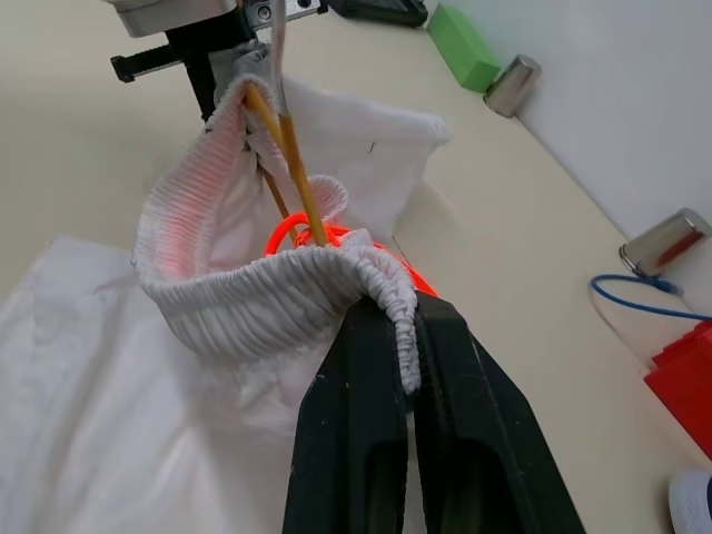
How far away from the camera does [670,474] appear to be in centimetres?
35.6

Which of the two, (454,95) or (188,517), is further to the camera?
(454,95)

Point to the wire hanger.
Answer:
(292,167)

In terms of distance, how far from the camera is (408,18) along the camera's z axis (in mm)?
768

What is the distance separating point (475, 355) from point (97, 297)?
236 mm

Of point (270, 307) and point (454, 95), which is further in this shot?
point (454, 95)

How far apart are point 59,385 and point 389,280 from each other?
0.20m

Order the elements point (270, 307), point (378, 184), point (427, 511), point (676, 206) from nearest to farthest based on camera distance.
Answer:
point (427, 511), point (270, 307), point (378, 184), point (676, 206)

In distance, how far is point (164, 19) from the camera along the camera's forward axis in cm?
19.9

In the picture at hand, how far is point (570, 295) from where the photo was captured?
462 mm

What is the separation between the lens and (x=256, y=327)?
9.8 cm

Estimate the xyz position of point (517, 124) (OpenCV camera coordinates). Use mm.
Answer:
(279, -239, 720)

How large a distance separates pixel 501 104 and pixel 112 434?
2.328 ft

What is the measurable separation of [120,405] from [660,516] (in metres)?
0.38

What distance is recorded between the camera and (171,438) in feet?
0.70

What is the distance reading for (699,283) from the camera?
0.54 meters

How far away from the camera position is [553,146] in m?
0.69

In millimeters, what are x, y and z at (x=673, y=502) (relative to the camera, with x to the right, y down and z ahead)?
(236, 170, 314)
